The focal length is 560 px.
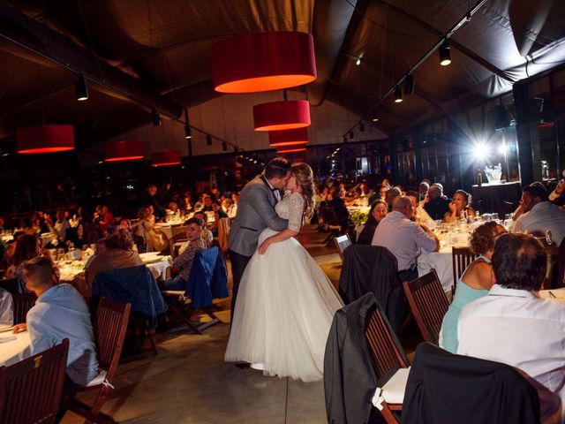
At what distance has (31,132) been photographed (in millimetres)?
8102

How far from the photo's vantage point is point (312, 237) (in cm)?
1406

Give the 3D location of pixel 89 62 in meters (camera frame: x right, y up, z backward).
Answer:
(-3.33, 2.58, -9.74)

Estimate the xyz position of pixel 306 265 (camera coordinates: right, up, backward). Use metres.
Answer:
(0.20, -0.44, -4.66)

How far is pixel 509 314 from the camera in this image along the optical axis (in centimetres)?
202

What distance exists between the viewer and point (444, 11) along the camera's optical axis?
331 inches

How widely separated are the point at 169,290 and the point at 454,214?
12.5 feet

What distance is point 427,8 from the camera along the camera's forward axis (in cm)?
848

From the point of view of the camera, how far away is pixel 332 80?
17.0m

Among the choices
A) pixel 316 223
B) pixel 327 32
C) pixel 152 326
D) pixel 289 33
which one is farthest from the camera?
pixel 316 223

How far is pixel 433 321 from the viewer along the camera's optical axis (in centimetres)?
350

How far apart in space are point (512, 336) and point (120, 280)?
13.1 feet

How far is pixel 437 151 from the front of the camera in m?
17.6

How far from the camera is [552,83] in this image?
30.0 feet

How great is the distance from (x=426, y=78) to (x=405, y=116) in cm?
530

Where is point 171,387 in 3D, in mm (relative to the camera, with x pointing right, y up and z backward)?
(-912, -1442, -4641)

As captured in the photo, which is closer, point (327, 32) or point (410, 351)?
point (410, 351)

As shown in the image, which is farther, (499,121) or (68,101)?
(68,101)

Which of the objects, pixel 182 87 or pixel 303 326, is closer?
pixel 303 326

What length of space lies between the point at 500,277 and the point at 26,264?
9.43ft

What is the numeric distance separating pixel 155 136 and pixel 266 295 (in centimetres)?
1941

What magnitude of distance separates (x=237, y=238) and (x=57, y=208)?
1718cm

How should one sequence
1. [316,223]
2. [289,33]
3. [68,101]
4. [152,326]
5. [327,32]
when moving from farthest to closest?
1. [316,223]
2. [68,101]
3. [327,32]
4. [152,326]
5. [289,33]
